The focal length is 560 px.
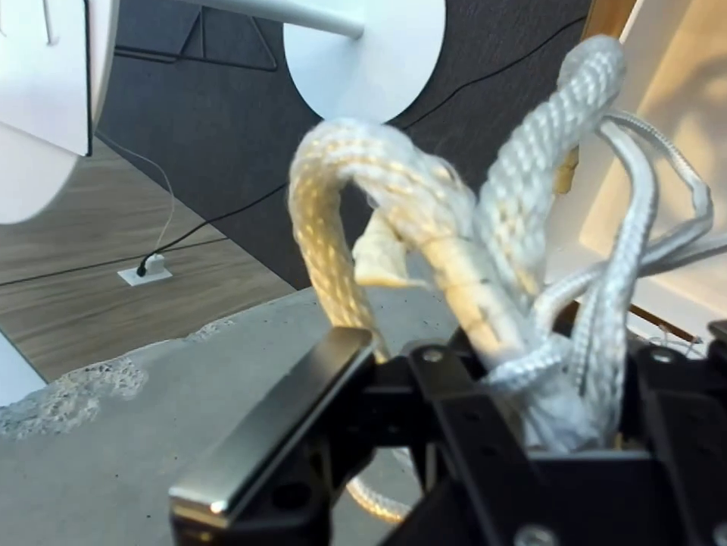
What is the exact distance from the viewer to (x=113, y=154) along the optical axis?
8.413ft

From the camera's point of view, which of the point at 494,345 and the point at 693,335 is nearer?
the point at 494,345

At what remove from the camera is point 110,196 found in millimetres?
2263

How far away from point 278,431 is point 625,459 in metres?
0.061

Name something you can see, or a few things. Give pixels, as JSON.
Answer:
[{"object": "rope", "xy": [512, 303]}]

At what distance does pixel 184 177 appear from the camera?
230.9cm

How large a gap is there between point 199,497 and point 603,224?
693 mm

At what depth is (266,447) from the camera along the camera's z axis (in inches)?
3.82

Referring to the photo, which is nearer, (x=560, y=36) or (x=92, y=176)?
(x=560, y=36)

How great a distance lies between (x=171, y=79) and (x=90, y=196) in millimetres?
549

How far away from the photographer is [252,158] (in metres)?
2.054

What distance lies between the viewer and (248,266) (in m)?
2.092

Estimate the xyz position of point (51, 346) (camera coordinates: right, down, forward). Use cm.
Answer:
(-81.5, 19.2, 152.9)

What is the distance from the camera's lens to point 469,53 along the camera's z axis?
153.1 cm

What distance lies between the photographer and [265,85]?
6.382ft

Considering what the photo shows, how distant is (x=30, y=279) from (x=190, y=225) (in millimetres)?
619

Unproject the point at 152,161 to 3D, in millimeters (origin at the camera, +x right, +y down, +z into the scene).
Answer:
(-881, -467, 2413)

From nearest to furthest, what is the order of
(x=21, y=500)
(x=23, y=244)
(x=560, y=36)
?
(x=21, y=500), (x=560, y=36), (x=23, y=244)
